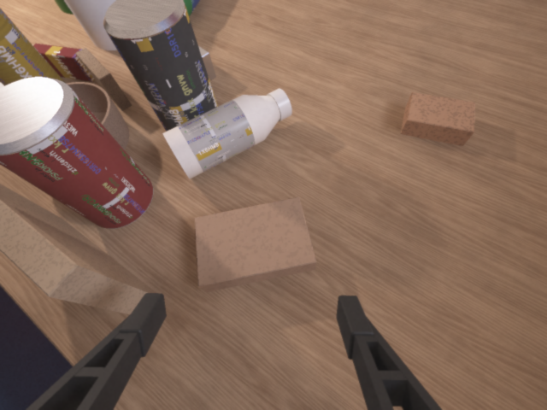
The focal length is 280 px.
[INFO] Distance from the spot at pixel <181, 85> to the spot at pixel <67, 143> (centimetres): 11.1 cm
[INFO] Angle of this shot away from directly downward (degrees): 28°
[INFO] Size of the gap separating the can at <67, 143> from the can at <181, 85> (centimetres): 5.3 cm
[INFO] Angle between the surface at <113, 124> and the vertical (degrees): 2°
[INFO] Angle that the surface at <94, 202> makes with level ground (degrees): 90°
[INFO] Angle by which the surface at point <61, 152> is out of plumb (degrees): 0°
